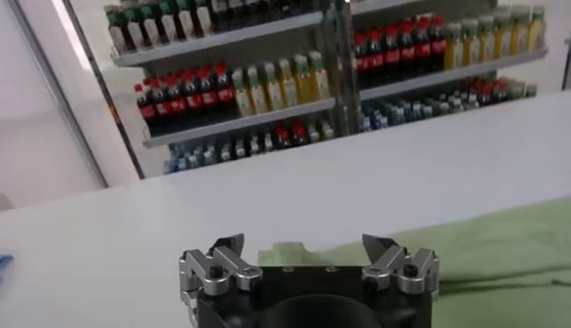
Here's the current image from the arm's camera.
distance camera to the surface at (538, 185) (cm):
37.5
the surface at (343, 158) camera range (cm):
56.6
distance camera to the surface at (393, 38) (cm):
127.0
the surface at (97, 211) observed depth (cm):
56.7
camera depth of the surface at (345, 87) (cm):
122.4
